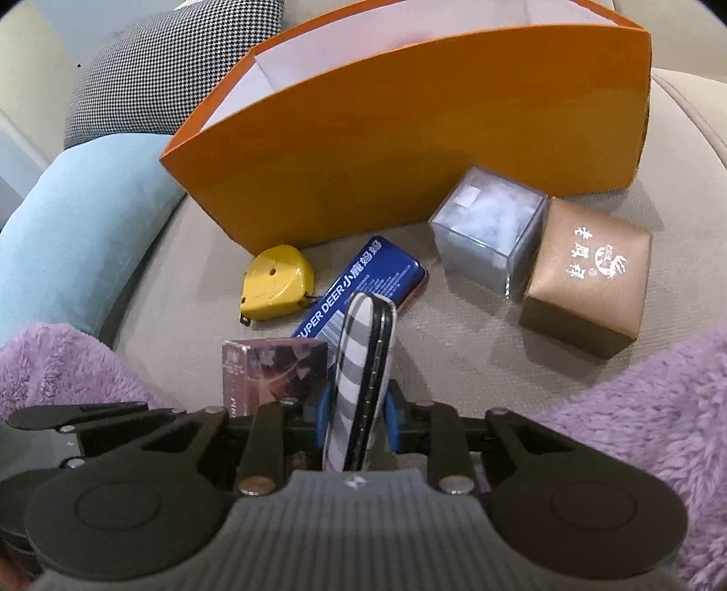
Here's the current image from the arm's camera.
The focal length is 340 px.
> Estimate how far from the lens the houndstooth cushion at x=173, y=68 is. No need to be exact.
The houndstooth cushion at x=173, y=68 sits about 33 cm away.
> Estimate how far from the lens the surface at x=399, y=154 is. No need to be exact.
The surface at x=399, y=154 sits about 16 cm away.
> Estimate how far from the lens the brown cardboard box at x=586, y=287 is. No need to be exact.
The brown cardboard box at x=586, y=287 sits about 12 cm away.
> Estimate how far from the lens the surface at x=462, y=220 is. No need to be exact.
The surface at x=462, y=220 sits about 15 cm away.
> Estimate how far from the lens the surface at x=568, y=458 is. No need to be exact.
The surface at x=568, y=458 sits about 6 cm away.
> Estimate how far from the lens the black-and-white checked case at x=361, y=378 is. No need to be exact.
The black-and-white checked case at x=361, y=378 sits about 12 cm away.
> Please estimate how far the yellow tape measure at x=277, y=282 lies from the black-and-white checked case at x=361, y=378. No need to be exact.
~12 cm
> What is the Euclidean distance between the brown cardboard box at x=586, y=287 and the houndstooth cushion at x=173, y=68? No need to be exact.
roughly 54 cm
